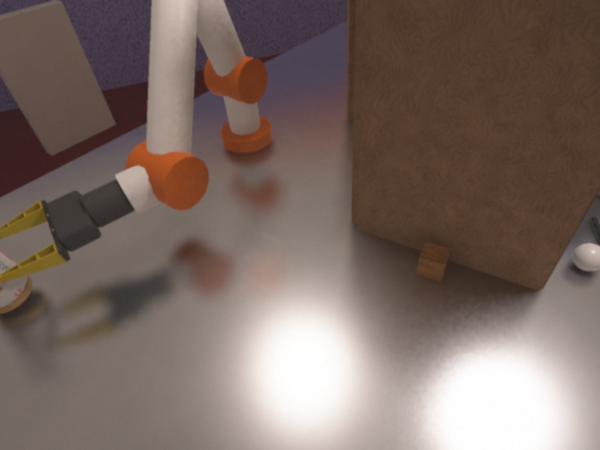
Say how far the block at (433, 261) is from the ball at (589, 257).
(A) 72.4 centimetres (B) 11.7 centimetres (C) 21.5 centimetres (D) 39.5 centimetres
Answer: C
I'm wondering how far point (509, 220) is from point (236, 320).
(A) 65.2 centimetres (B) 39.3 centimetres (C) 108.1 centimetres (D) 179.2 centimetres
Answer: B
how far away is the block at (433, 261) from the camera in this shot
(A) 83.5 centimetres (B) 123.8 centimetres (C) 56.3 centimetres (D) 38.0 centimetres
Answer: C
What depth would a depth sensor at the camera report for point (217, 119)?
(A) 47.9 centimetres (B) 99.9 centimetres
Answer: B
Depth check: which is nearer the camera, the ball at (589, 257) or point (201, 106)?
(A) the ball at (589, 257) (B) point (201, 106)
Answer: A
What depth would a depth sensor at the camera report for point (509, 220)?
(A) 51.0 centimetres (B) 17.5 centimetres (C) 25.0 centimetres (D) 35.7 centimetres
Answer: A
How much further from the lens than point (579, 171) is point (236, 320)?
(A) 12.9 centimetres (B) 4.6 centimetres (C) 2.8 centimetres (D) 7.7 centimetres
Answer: A
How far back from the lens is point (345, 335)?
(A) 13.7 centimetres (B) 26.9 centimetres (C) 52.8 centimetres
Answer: C
